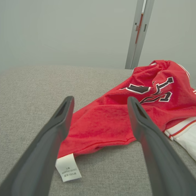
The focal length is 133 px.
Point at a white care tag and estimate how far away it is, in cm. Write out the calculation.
Position in the image: (67, 167)
Endpoints: (62, 157), (71, 180)
Apparent span = √((71 − 62)² + (180 − 157)²) = 25 px
Physical span ≈ 3.3 cm
Depth = focal length × physical span / apparent span = 133 × 3.3 / 25 = 17.6 cm
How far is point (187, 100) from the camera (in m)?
0.246
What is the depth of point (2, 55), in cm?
77.7
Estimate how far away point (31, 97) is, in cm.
30.8
